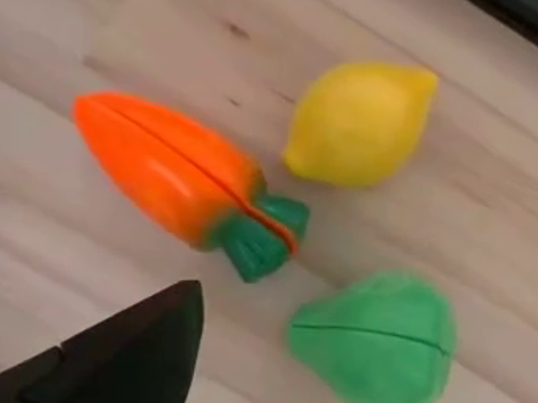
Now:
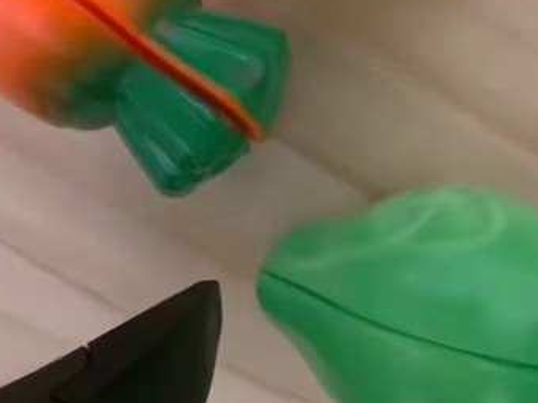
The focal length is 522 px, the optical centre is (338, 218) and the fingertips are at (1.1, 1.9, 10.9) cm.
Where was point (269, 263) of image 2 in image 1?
[295, 320]
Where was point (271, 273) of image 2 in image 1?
[296, 325]
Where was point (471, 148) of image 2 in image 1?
[396, 263]
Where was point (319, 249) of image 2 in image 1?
[321, 303]
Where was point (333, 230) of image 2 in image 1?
[327, 296]
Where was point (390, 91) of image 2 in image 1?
[353, 234]
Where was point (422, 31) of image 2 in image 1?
[370, 207]
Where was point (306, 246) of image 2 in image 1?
[314, 305]
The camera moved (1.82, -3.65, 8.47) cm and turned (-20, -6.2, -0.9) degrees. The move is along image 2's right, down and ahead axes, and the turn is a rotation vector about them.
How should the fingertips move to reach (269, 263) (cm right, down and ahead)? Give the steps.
In image 1: (295, 320)
Lens distortion: small
Without the rotation = (295, 320) rotated by (20, 6.2, 0.9) degrees = (352, 135)
Parallax in y = 135 − 263 = -128 px
Pixels from centre = 135 − 218 = -83 px
Depth = (focal length × move down − pixels from centre × move ahead) ÷ parallax = (522 × (-3.65) − (-83) × 8.47) ÷ (-128) = (-1905.3 − (-703.01)) ÷ (-128) = -1202.29 ÷ (-128) = 9.4 cm
Right of the camera = (x − centre x) × depth ÷ focal length = (269 − 338) × 9.4 ÷ 522 = -1.2 cm
Down from the camera = (y − centre y) × depth ÷ focal length = (263 − 218) × 9.4 ÷ 522 = 0.8 cm
From the fingertips = (right, down, depth) − fingertips = (-1.2, 0.8, 9.4) − (1.1, 1.9, 10.9) = (-2.3, -1.1, -1.5) cm
Between the fingers? maybe
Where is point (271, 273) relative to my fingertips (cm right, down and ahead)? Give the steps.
In image 1: (296, 325)
Lens distortion: small
Without the rotation = (296, 325) rotated by (20, 6.2, 0.9) degrees = (353, 140)
Parallax in y = 140 − 273 = -133 px
Pixels from centre = 140 − 218 = -78 px
Depth = (focal length × move down − pixels from centre × move ahead) ÷ parallax = (522 × (-3.65) − (-78) × 8.47) ÷ (-133) = (-1905.3 − (-660.66)) ÷ (-133) = -1244.64 ÷ (-133) = 9.4 cm
Right of the camera = (x − centre x) × depth ÷ focal length = (271 − 338) × 9.4 ÷ 522 = -1.2 cm
Down from the camera = (y − centre y) × depth ÷ focal length = (273 − 218) × 9.4 ÷ 522 = 1.0 cm
From the fingertips = (right, down, depth) − fingertips = (-1.2, 1.0, 9.4) − (1.1, 1.9, 10.9) = (-2.3, -0.9, -1.5) cm
Between the fingers? maybe
